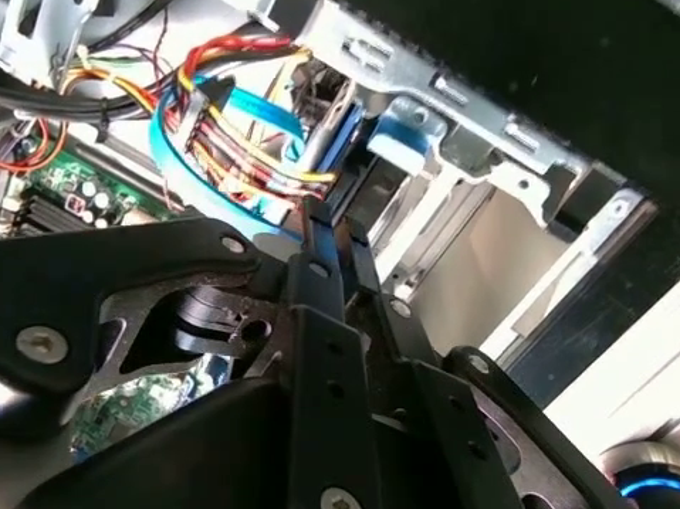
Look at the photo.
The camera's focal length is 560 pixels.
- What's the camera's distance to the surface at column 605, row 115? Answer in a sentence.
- The surface at column 605, row 115 sits about 0.142 m away.
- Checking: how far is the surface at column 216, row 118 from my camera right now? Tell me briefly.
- 0.162 m, roughly.
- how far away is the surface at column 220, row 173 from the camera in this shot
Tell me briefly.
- Somewhere near 0.169 m.
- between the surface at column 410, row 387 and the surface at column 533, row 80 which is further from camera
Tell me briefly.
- Probably the surface at column 533, row 80.
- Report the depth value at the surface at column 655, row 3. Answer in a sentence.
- The camera is 0.133 m from the surface at column 655, row 3.
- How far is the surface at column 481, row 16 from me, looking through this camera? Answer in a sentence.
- That's 0.135 m.
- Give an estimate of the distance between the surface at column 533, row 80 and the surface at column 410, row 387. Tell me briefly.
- Roughly 0.084 m.
